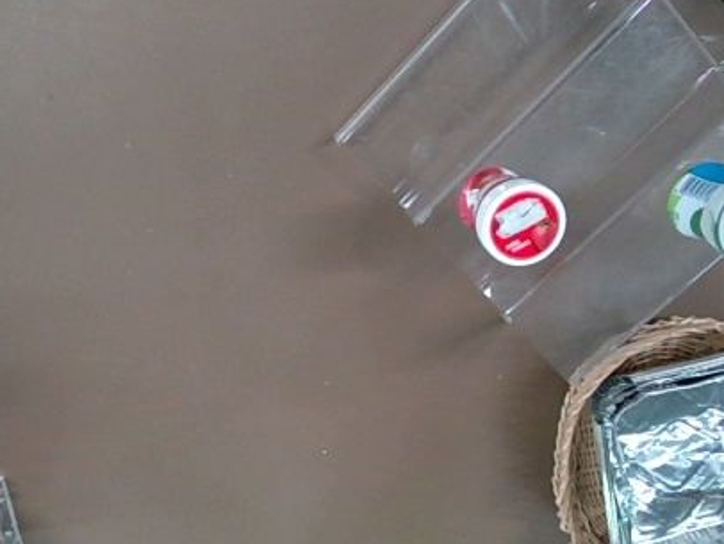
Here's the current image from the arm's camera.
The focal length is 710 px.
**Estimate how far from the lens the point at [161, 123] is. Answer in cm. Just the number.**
58.9

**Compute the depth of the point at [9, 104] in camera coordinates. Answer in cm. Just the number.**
57.3

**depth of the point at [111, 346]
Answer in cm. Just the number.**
64.0

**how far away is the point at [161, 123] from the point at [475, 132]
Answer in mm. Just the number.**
263

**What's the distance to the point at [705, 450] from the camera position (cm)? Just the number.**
63.2

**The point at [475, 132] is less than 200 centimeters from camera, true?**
Yes.

